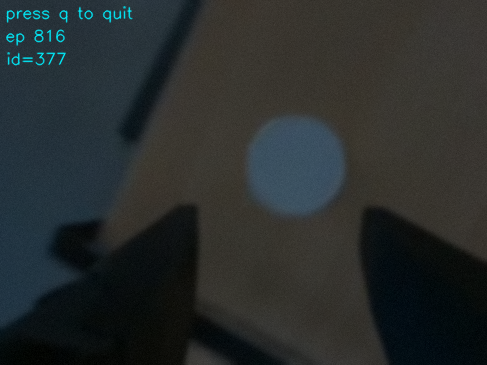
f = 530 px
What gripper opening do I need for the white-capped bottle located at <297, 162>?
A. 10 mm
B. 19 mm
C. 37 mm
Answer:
C. 37 mm
